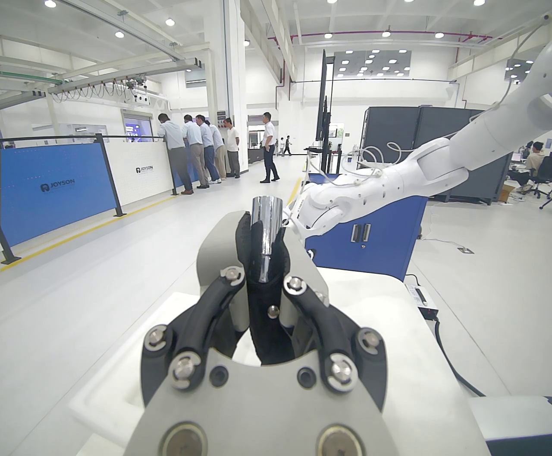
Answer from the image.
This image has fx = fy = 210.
| the spot at (152, 56) z distance from camera | 4.75 meters. |
| sensor-to-spot at (442, 344) distance | 1.09 meters. |
| farthest of the spot at (484, 308) and the spot at (115, 258) | The spot at (115, 258). |
